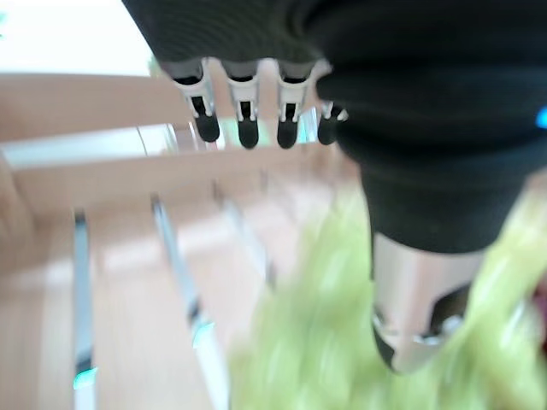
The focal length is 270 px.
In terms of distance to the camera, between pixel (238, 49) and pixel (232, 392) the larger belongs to pixel (232, 392).
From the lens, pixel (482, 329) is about 9.9 cm away.
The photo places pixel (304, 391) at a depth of 10.8 cm.
